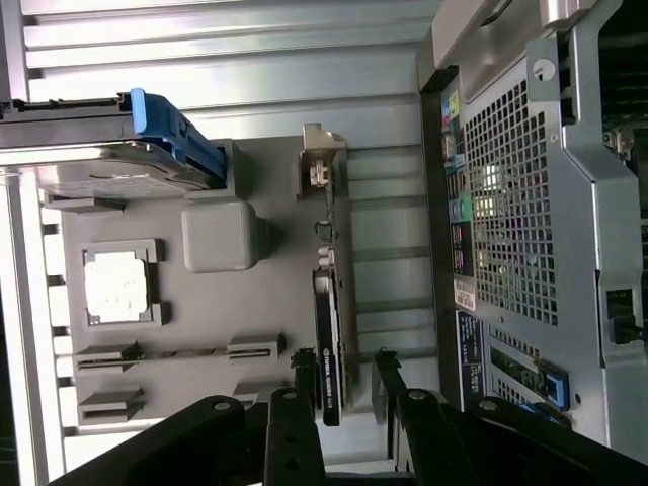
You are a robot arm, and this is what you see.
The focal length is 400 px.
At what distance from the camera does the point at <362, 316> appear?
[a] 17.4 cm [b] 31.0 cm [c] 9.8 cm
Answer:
b
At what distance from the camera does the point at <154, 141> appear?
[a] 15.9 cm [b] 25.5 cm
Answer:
a
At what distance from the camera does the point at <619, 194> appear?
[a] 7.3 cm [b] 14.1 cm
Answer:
b
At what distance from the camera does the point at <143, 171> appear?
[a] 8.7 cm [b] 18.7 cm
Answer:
b
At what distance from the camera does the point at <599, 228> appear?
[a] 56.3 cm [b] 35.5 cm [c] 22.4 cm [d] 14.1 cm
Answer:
d
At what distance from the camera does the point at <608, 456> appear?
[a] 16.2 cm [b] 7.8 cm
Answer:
b
